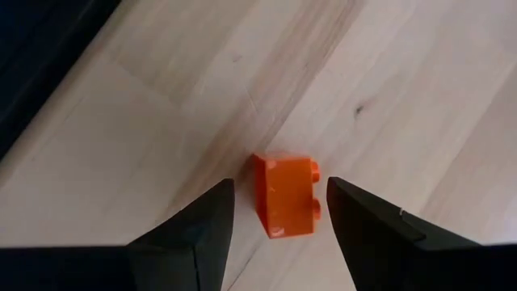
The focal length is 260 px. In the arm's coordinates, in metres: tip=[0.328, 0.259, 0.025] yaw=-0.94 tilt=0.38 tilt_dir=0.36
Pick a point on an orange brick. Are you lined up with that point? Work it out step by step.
Orange brick: pixel (287, 196)
Where the gripper would land: (280, 189)
Error right in the image ≈ 0.002 m
Error up in the image ≈ -0.003 m
Image right, in the arm's axes = (cos(yaw), sin(yaw)) = (cos(-0.94), sin(-0.94)) = (0.590, -0.808)
Image up, in the arm's axes = (-sin(yaw), cos(yaw)) = (0.808, 0.590)
Move = error right × image right + error up × image up = 0.002 × (0.590, -0.808) + (-0.003) × (0.808, 0.590) = (-0.001, -0.003) m
Goal = tip + move = (0.328, 0.259) + (-0.001, -0.003) = (0.327, 0.256) m
Distance to move = √((-0.001)² + (-0.003)²) = 0.003 m
Lined up (within 0.02 m)? 0.003 < 0.02, so yes
